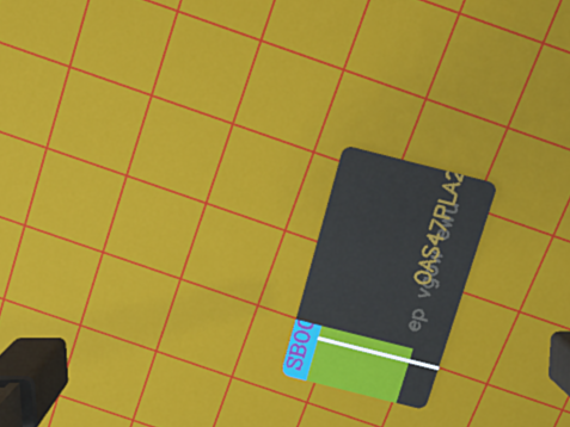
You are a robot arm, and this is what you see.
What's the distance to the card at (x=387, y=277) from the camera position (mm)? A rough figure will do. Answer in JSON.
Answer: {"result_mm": 219}
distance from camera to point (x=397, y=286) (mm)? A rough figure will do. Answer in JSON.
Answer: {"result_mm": 220}
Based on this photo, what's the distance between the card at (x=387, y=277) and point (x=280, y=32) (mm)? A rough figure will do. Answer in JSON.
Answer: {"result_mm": 92}
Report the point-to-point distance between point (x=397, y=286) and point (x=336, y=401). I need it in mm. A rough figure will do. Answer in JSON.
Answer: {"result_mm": 49}
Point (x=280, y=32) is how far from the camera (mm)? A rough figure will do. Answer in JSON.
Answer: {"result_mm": 204}
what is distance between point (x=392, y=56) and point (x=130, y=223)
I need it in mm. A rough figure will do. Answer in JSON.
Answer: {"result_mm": 106}
